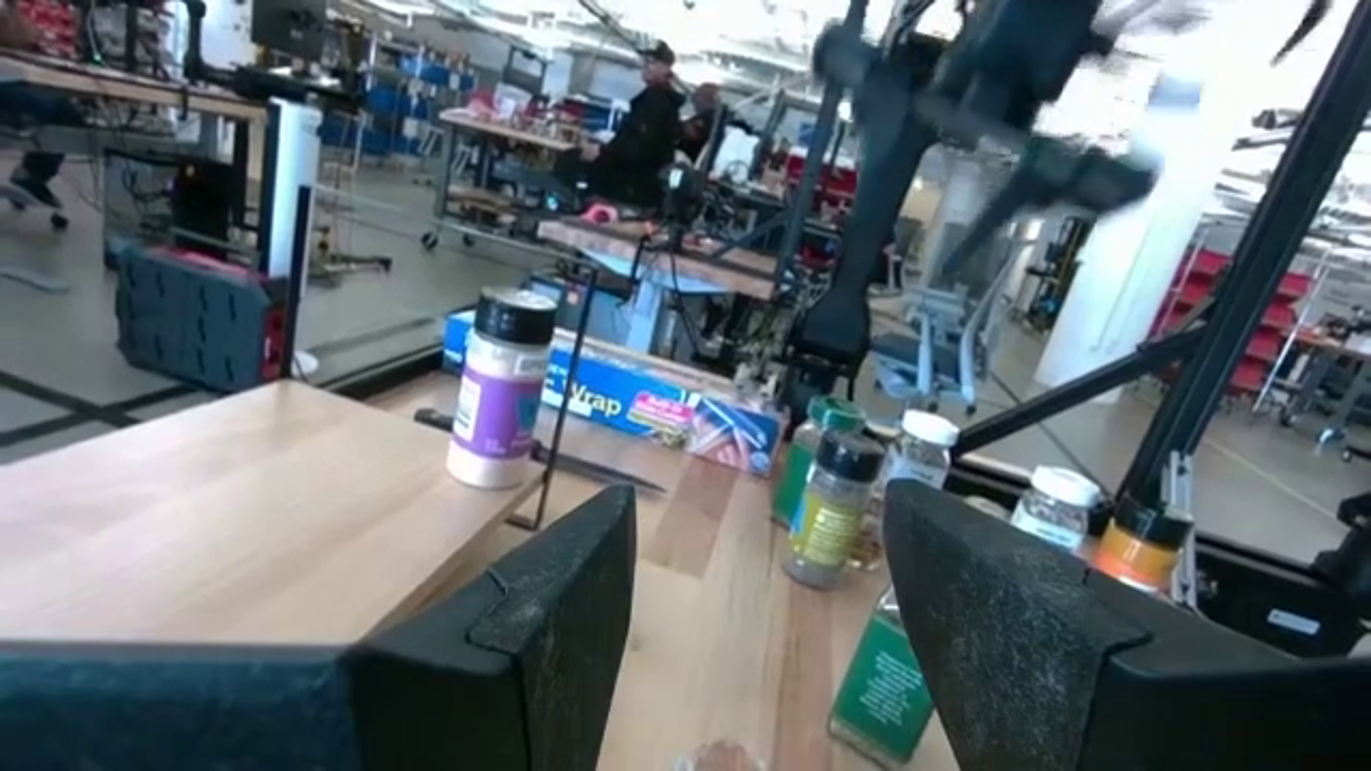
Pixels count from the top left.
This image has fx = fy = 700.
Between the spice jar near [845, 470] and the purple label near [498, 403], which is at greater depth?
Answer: The spice jar
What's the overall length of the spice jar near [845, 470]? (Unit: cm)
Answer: 11 centimetres
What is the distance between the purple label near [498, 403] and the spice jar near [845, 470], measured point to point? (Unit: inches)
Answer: 9 inches
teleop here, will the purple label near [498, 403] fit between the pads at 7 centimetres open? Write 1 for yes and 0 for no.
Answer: 1
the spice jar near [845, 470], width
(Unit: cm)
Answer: 4 centimetres
